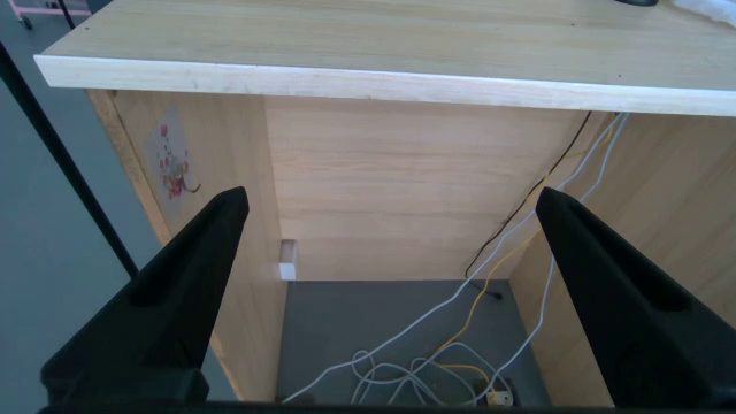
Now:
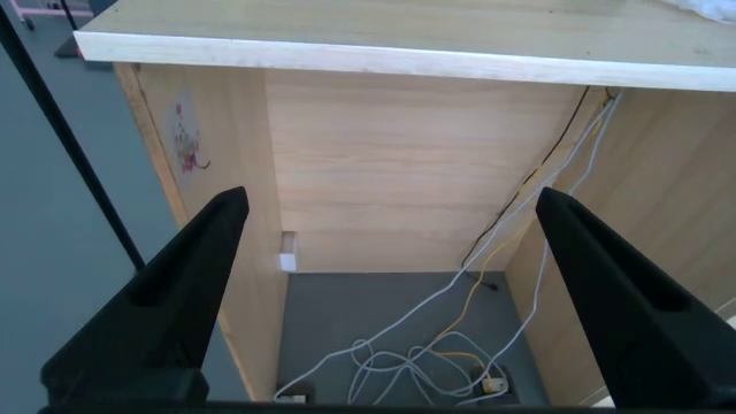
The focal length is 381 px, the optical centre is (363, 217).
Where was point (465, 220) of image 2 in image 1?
[469, 228]
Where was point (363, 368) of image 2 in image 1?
[364, 381]
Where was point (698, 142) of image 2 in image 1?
[718, 154]
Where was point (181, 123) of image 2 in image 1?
[167, 146]
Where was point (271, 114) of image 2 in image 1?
[269, 122]
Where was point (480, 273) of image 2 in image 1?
[484, 282]
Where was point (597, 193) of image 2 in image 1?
[607, 204]
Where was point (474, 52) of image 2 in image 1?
[490, 77]
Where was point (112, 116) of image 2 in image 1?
hidden
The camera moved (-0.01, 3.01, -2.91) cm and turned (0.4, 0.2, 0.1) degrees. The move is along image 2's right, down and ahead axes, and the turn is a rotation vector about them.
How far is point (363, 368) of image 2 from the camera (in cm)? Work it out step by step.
Match in image 1: (364, 381)
Lens distortion: small
Corrected for the turn = (364, 381) rotated by (-0.4, -0.2, -0.1) degrees = (363, 384)
Parallax in y = 384 - 368 = 16 px
Pixels from centre = 384 - 217 = 167 px
Depth = (focal length × move down - pixels from centre × move ahead) / parallax = (381 × 3.01 - 167 × (-2.91)) / 16 = (1146.81 - (-485.97)) / 16 = 1632.78 / 16 = 102.0 cm
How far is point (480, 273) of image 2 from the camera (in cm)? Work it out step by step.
Match in image 1: (484, 282)
Lens distortion: small
Corrected for the turn = (484, 282) rotated by (-0.4, -0.2, -0.1) degrees = (483, 284)
Parallax in y = 284 - 273 = 11 px
Pixels from centre = 284 - 217 = 67 px
Depth = (focal length × move down - pixels from centre × move ahead) / parallax = (381 × 3.01 - 67 × (-2.91)) / 11 = (1146.81 - (-194.97)) / 11 = 1341.78 / 11 = 122.0 cm
